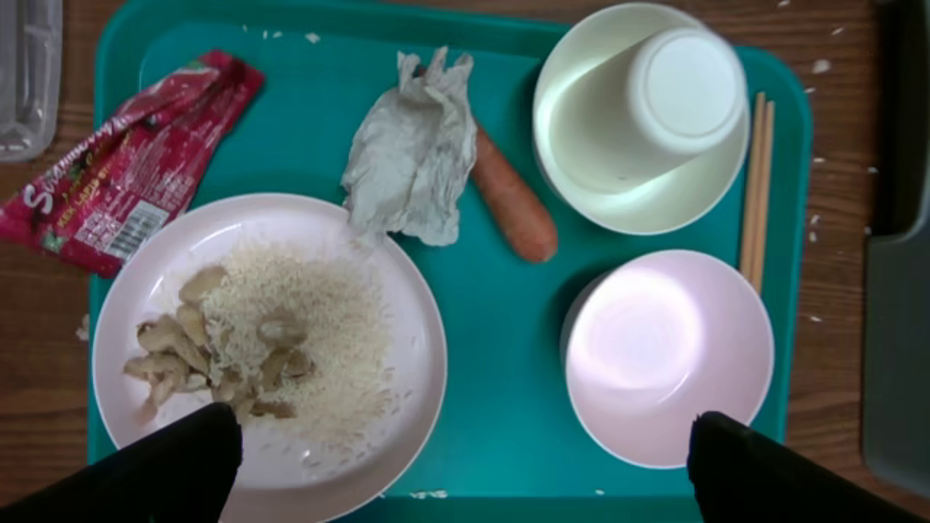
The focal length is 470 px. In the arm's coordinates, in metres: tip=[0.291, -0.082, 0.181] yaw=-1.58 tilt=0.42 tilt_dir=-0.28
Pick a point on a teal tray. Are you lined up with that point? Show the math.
Teal tray: pixel (512, 456)
Going straight down, the gripper lands at: (427, 308)
Offset right in the image ≈ 0.054 m
Offset up in the image ≈ -0.098 m
Image right, in the arm's axes = (cos(yaw), sin(yaw)) = (cos(-1.58), sin(-1.58)) = (-0.009, -1.000)
Image up, in the arm's axes = (-sin(yaw), cos(yaw)) = (1.000, -0.009)
Move = offset right × image right + offset up × image up = 0.054 × (-0.009, -1.000) + (-0.098) × (1.000, -0.009) = (-0.098, -0.053) m
Target = tip + move = (0.291, -0.082) + (-0.098, -0.053) = (0.193, -0.135) m
Distance to move = √((-0.098)² + (-0.053)²) = 0.111 m
Lined up (within 0.02 m)? 0.111 ≥ 0.02, so no
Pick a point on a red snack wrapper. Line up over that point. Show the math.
Red snack wrapper: pixel (118, 188)
Going straight down, the gripper lands at: (427, 308)
Offset right in the image ≈ -0.158 m
Offset up in the image ≈ 0.062 m
Image right, in the arm's axes = (cos(yaw), sin(yaw)) = (cos(-1.58), sin(-1.58)) = (-0.009, -1.000)
Image up, in the arm's axes = (-sin(yaw), cos(yaw)) = (1.000, -0.009)
Move = offset right × image right + offset up × image up = -0.158 × (-0.009, -1.000) + 0.062 × (1.000, -0.009) = (0.063, 0.157) m
Target = tip + move = (0.291, -0.082) + (0.063, 0.157) = (0.354, 0.075) m
Distance to move = √(0.063² + 0.157²) = 0.169 m
Lined up already (within 0.02 m)? 0.169 ≥ 0.02, so no
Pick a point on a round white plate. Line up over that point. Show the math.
Round white plate: pixel (285, 491)
Going straight down, the gripper lands at: (427, 308)
Offset right in the image ≈ -0.080 m
Offset up in the image ≈ -0.108 m
Image right, in the arm's axes = (cos(yaw), sin(yaw)) = (cos(-1.58), sin(-1.58)) = (-0.009, -1.000)
Image up, in the arm's axes = (-sin(yaw), cos(yaw)) = (1.000, -0.009)
Move = offset right × image right + offset up × image up = -0.080 × (-0.009, -1.000) + (-0.108) × (1.000, -0.009) = (-0.107, 0.081) m
Target = tip + move = (0.291, -0.082) + (-0.107, 0.081) = (0.184, -0.001) m
Distance to move = √((-0.107)² + 0.081²) = 0.134 m
Lined up already (within 0.02 m)? 0.134 ≥ 0.02, so no
